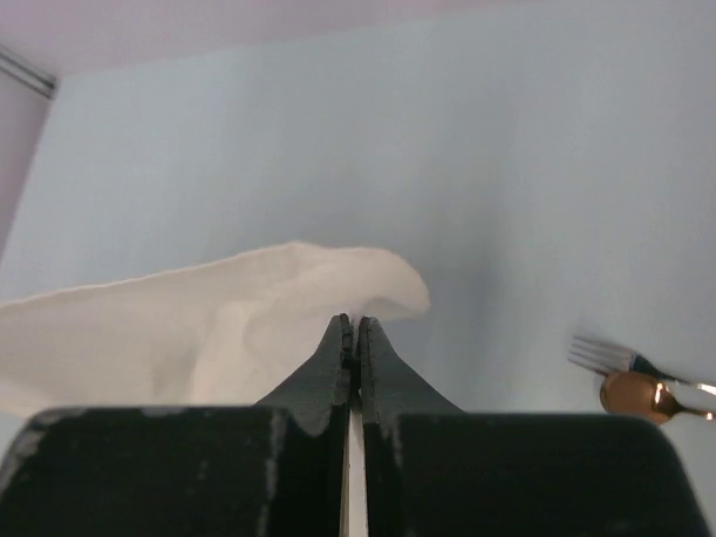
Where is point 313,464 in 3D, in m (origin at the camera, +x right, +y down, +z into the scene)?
(-0.005, 0.021, 0.048)

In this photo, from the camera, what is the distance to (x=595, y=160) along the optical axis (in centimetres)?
39.9

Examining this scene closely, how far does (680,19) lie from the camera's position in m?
0.399

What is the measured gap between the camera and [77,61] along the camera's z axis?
0.746m

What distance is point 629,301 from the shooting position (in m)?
0.360

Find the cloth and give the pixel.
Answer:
[216,315]

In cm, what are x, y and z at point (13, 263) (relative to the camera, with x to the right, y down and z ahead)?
(-54.6, -0.8, 72.2)

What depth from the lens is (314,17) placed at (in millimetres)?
560

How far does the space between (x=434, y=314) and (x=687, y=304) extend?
0.199 meters

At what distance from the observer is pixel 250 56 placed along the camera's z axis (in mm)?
612

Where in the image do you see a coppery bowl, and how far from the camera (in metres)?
[633,396], 0.336 metres

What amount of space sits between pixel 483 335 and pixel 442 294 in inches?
2.08

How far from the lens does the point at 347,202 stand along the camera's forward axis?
49.3 centimetres

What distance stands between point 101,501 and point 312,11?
2.016 feet

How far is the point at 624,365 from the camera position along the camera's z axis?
0.348m

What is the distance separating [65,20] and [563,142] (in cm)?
68.4

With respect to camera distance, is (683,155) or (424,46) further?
(424,46)

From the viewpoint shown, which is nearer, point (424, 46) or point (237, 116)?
point (424, 46)

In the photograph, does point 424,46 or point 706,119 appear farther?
point 424,46
